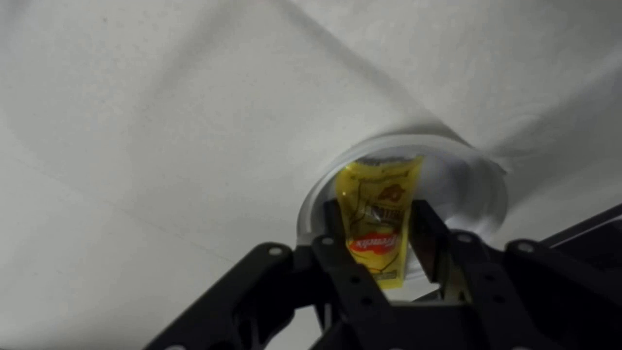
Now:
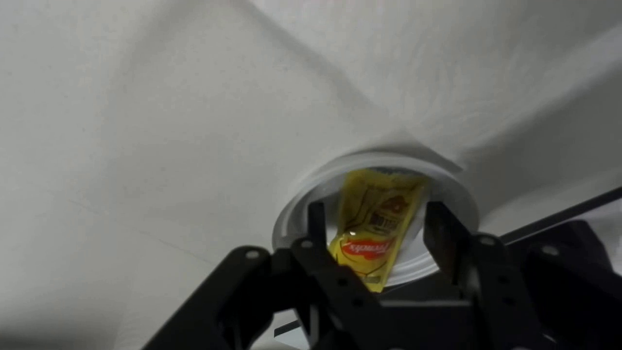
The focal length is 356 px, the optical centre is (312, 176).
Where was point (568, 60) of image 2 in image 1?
[607, 66]
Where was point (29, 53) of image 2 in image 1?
[125, 84]
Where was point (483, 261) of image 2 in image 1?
on the gripper
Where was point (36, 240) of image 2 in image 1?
[103, 260]
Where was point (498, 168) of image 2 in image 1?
[542, 173]
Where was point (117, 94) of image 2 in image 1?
[195, 118]
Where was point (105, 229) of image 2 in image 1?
[167, 247]
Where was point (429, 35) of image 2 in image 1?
[478, 50]
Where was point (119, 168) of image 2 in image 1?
[188, 187]
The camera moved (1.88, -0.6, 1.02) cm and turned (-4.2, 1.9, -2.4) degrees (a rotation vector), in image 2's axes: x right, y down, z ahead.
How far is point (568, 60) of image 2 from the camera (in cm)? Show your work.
Match in image 1: (607, 66)
Lens distortion: small
With the camera's turn undone = (607, 66) rotated by (4.2, -1.9, 2.4) degrees = (599, 52)
Disparity in x = 599 - 568 = 31 px
Pixels from centre = 599 - 312 = 287 px
Depth = (focal length * move right - pixels from centre * move ahead) / disparity = (356 * 1.88 - 287 * 1.02) / 31 = (669.28 - 292.74) / 31 = 376.54 / 31 = 12.1 cm
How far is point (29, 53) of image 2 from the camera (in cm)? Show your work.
Match in image 1: (125, 84)
Lens distortion: small
With the camera's turn undone = (125, 84) rotated by (4.2, -1.9, 2.4) degrees = (110, 45)
Disparity in x = 110 - 29 = 81 px
Pixels from centre = 110 - 312 = -202 px
Depth = (focal length * move right - pixels from centre * move ahead) / disparity = (356 * 1.88 - (-202) * 1.02) / 81 = (669.28 - (-206.04)) / 81 = 875.32 / 81 = 10.8 cm
